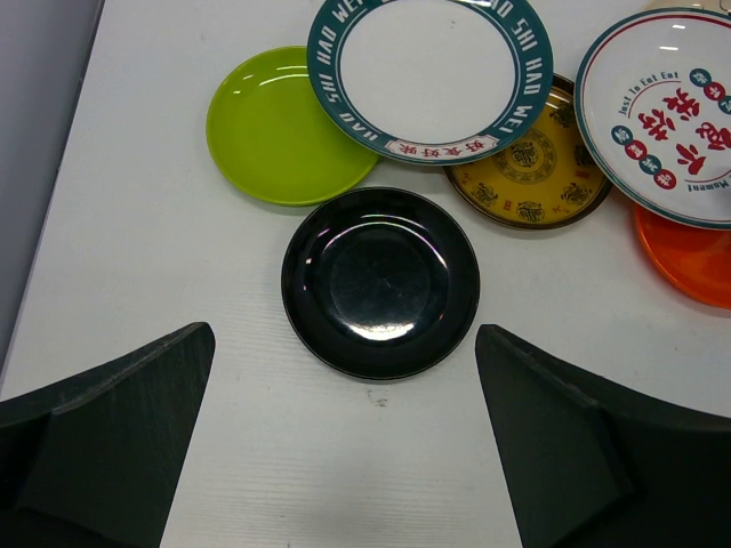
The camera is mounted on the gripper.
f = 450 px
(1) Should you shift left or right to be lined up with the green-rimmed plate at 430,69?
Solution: right
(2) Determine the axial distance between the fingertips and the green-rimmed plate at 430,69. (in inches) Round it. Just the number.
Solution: 12
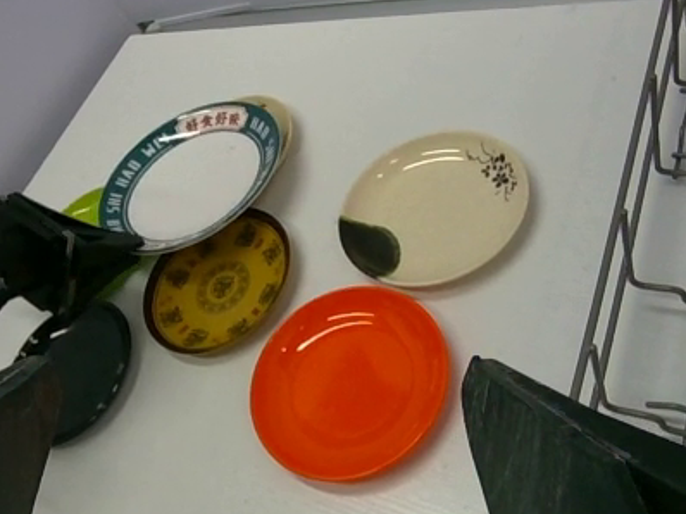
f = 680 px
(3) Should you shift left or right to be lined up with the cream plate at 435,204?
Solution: right
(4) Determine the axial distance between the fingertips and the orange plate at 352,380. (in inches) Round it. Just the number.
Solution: 7
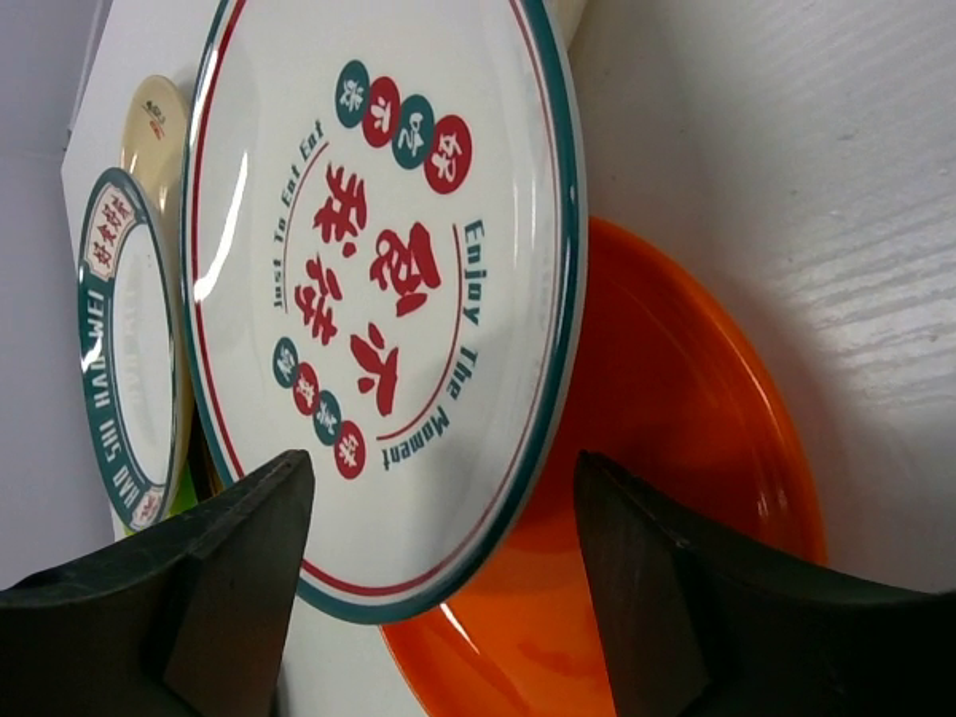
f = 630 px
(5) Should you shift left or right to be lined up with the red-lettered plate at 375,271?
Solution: left
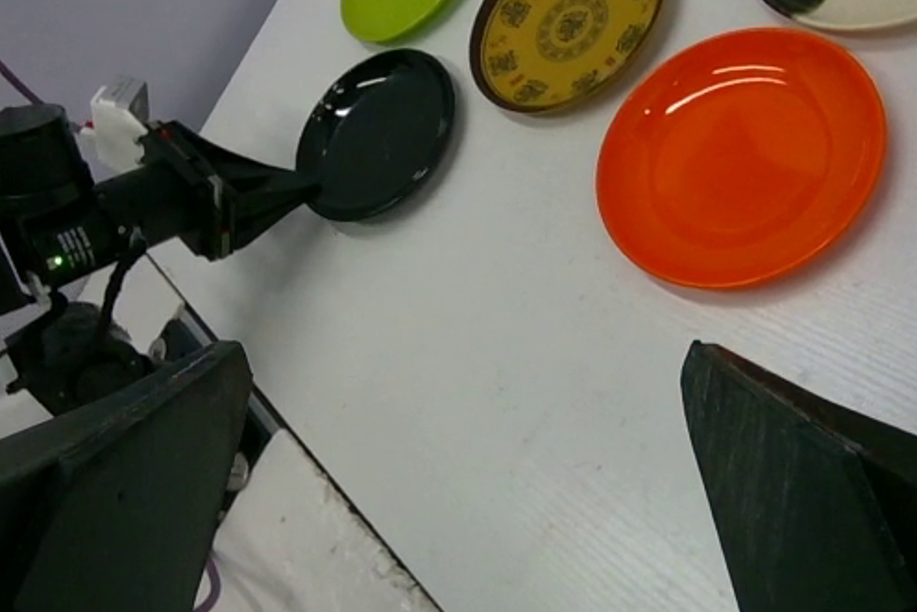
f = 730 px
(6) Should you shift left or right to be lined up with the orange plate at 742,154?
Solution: right
